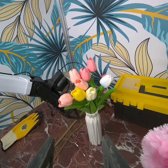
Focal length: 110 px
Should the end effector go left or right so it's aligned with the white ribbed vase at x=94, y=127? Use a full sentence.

In the photo, the white ribbed vase at x=94, y=127 is found to the right of the gripper.

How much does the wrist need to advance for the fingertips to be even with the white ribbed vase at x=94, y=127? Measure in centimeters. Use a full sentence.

Along the tool axis, the white ribbed vase at x=94, y=127 sits beyond the tool tip by 23.4 cm.

